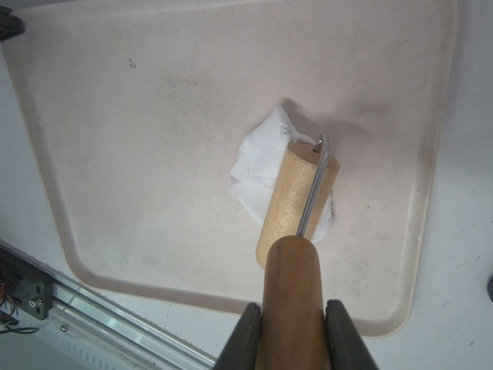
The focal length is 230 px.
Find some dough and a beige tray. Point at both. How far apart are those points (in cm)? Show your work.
Dough: pixel (257, 165), depth ≈ 18.4 cm
Beige tray: pixel (151, 143), depth ≈ 20.9 cm
Difference across the image ≈ 10.3 cm
Depth difference = 20.9 - 18.4 = 2.5 cm
Total distance = √(difference across the image² + depth difference²) = √(10.3² + 2.5²) = 10.6 cm
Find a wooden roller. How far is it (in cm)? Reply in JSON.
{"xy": [294, 193], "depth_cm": 15.2}
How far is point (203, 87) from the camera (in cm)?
18.5
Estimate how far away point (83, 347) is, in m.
0.322
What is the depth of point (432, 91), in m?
0.154
